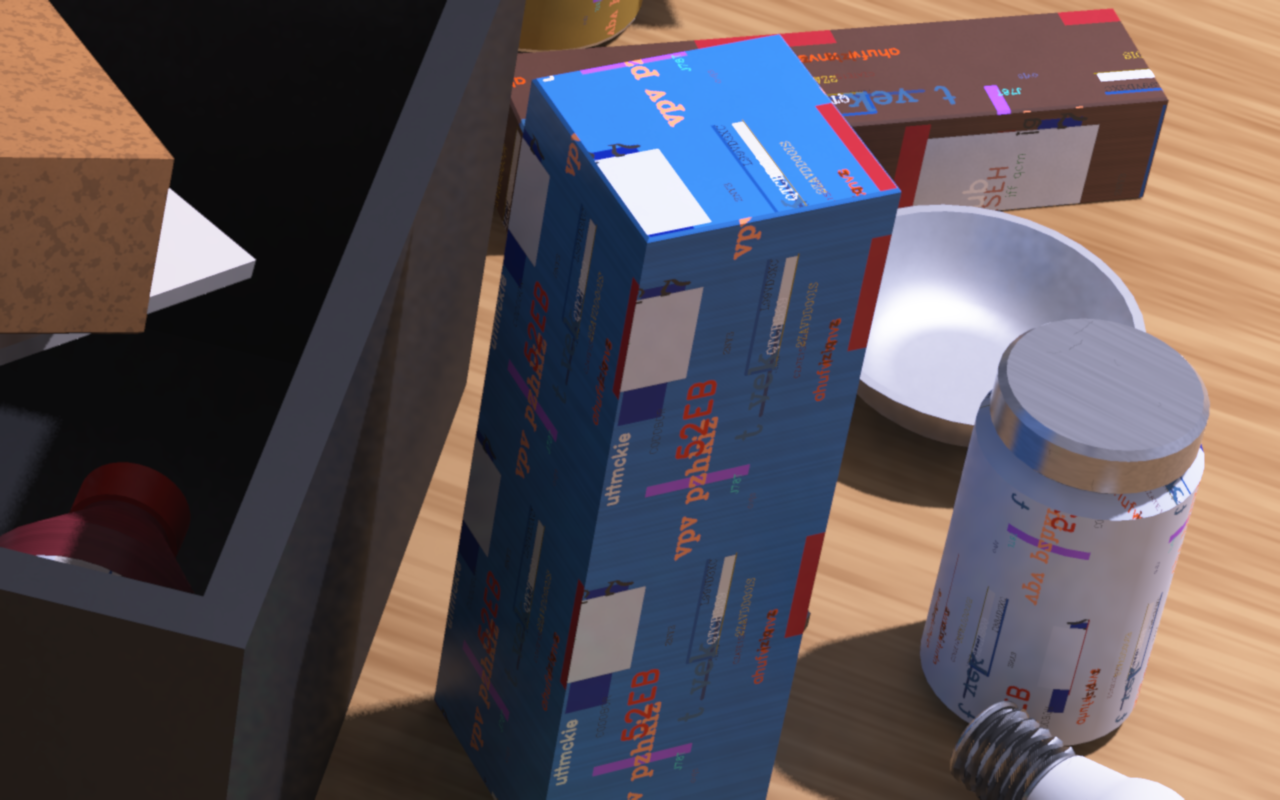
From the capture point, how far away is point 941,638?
1.31m

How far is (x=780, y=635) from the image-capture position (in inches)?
48.75

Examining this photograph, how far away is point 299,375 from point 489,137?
0.615ft

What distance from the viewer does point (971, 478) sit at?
4.188 feet

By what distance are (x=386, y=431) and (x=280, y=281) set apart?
6.05 inches

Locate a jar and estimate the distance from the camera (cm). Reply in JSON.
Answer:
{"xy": [1067, 527], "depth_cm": 125.6}

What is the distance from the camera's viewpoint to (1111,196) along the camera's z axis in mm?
1499

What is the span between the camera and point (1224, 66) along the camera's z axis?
1.56 metres

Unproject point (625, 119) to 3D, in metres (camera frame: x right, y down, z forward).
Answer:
(-0.003, -0.066, 1.154)

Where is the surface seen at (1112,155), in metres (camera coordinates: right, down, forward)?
(0.143, -0.074, 1.487)

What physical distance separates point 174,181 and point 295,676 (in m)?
0.24

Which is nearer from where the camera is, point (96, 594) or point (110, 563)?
point (96, 594)

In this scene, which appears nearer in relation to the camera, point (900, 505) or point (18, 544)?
point (18, 544)

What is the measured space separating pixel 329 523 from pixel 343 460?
0.050 ft

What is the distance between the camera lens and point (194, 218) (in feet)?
4.07

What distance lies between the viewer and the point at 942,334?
1.43 meters

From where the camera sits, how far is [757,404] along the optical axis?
3.858ft
